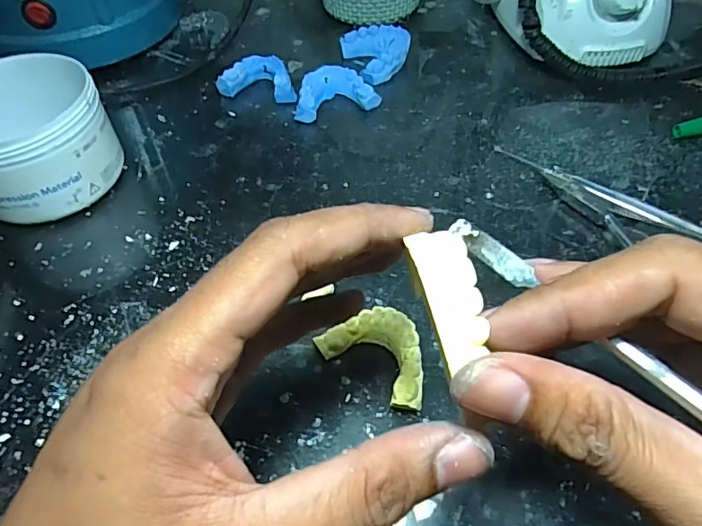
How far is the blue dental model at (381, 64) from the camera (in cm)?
40.9
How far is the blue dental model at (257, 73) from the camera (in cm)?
39.2
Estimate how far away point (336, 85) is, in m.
0.368
